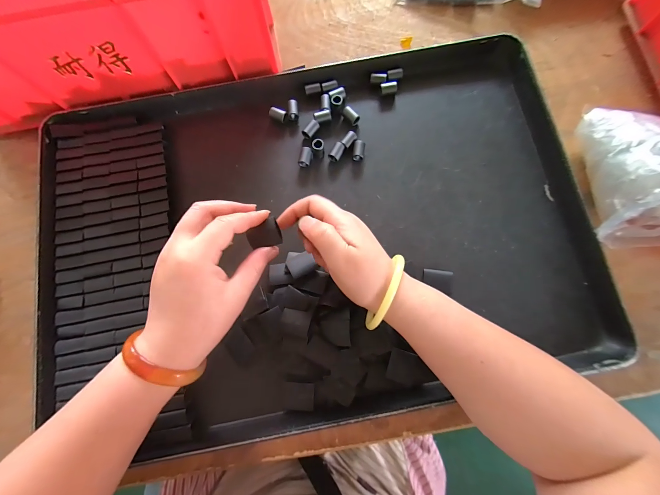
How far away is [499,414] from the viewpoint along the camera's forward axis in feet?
0.71

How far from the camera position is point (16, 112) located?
34.3 cm

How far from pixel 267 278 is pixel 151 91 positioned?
0.899 feet

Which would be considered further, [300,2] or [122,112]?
[300,2]

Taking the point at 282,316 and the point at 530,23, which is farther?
the point at 530,23

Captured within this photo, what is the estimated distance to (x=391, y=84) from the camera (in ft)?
1.13

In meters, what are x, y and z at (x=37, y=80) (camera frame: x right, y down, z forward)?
(-0.322, -0.184, 0.308)

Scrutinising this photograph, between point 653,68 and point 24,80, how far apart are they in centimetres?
73.6

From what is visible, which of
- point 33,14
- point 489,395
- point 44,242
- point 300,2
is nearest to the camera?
point 489,395

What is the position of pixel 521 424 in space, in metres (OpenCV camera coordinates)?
(0.141, 0.130, 0.206)

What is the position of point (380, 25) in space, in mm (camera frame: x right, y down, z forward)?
(69, -305, 383)

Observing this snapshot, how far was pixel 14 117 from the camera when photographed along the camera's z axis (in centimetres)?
34.7

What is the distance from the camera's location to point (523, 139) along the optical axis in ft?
1.10

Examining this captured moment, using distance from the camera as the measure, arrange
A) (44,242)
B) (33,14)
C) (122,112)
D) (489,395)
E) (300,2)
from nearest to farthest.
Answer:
(489,395)
(33,14)
(44,242)
(122,112)
(300,2)

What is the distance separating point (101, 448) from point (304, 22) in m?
0.51

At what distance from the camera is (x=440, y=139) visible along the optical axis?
0.34 meters

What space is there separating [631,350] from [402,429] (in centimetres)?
23.7

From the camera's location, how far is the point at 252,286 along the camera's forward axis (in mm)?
240

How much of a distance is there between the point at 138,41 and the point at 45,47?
0.09m

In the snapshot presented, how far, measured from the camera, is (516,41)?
1.127ft

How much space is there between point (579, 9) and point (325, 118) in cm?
38.1

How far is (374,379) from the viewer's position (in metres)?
0.28

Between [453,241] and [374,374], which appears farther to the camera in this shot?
[453,241]
